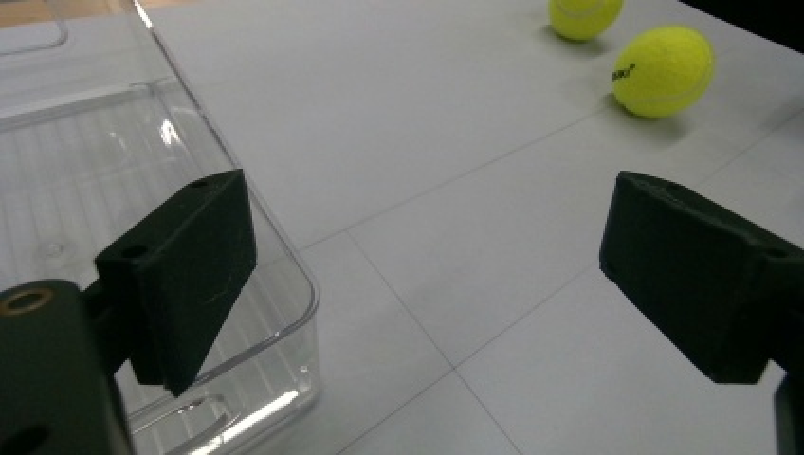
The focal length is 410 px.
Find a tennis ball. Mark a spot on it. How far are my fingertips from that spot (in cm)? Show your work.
Where the fingertips would meet: pixel (420, 209), depth ≈ 10.8 cm
Tennis ball: pixel (666, 61), depth ≈ 28.8 cm
Forward = object depth − fingertip depth = 28.8 − 10.8 = 18.0 cm
Right of the fingertips ≈ 18.2 cm
Down from the fingertips ≈ -11.3 cm
Total distance = √(forward² + right² + down²) = √(18.0² + 18.2² + (-11.3)²) = 28.0 cm
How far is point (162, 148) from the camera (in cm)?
24.5
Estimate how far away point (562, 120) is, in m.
0.316
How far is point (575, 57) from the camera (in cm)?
38.7
